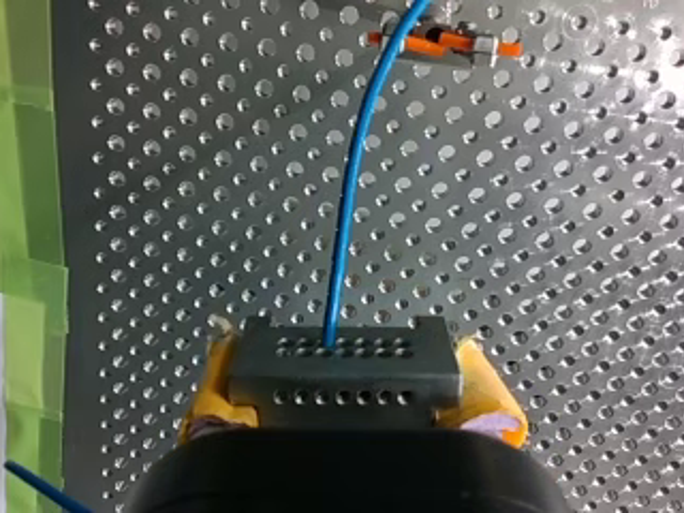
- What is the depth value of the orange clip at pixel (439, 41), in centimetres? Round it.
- It's roughly 18cm from the lens.
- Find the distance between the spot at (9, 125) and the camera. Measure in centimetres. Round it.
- Approximately 36cm.
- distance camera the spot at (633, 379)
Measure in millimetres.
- Its depth is about 378mm.
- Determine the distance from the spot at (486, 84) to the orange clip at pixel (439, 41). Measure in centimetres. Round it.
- 16cm
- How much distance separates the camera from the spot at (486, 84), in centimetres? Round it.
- Around 33cm.
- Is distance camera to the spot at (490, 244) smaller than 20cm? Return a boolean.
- False
